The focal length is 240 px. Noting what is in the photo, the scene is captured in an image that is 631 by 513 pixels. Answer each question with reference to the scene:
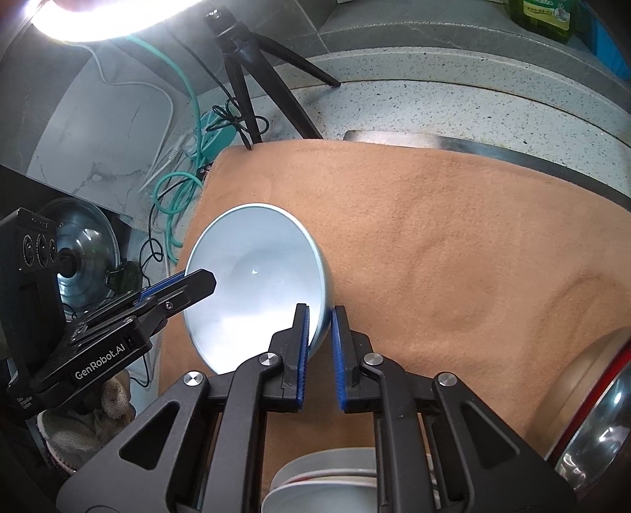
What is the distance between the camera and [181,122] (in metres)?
0.42

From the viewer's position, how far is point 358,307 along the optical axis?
0.575 feet

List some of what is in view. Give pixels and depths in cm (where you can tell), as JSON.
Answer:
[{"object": "bowl", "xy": [252, 284], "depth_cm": 17.0}, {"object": "steel pot", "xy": [592, 426]}]

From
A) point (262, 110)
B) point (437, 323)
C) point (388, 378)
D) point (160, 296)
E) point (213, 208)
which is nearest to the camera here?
point (388, 378)

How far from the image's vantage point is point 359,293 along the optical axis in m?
0.18

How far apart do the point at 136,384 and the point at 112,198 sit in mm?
397

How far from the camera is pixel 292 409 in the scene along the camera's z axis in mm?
64

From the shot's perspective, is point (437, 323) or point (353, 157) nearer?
point (437, 323)

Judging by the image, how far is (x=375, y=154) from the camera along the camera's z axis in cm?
20.0

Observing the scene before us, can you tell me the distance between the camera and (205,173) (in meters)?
0.34

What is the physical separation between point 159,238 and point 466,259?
0.48 metres

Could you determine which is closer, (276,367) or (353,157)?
(276,367)

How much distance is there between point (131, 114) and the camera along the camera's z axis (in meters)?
0.32

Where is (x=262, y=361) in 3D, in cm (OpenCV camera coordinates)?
(-1.8, 3.8, 7.5)

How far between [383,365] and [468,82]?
0.31 m

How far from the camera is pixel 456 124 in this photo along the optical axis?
20.5cm

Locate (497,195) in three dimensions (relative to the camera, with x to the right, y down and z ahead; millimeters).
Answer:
(139, -42, 146)

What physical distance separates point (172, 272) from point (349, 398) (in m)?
0.38
